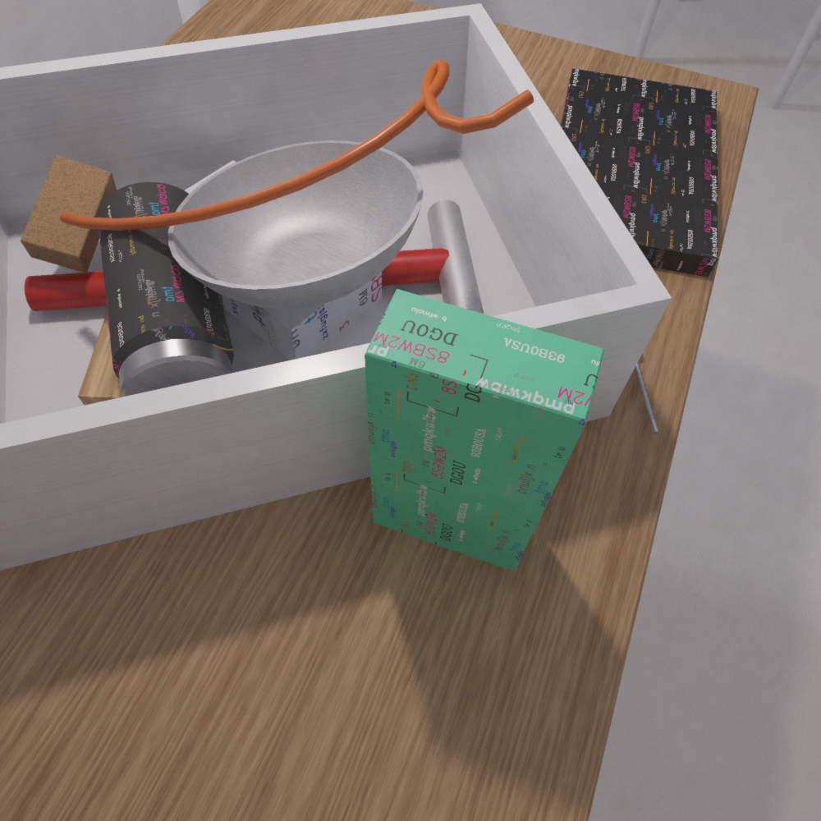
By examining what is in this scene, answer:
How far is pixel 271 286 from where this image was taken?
345 mm

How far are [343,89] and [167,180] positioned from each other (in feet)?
0.516

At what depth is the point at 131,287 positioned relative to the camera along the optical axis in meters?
0.380

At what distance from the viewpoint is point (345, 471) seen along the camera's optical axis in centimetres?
41.7

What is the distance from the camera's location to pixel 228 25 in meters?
0.700

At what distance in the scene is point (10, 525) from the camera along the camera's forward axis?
0.356 m

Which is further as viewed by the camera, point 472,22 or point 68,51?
point 68,51

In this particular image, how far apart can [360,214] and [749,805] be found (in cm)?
96.7

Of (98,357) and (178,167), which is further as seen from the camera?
(178,167)

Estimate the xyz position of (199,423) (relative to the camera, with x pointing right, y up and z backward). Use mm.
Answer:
(-102, -6, -330)

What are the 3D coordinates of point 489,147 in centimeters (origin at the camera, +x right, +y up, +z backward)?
(6.1, 20.2, -52.2)

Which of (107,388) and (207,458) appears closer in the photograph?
(207,458)

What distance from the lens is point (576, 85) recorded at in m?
0.623

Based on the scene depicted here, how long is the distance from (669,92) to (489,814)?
1.975 feet

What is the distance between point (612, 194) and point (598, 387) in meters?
0.209

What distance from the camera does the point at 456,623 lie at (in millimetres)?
385

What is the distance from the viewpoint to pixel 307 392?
33.5 centimetres

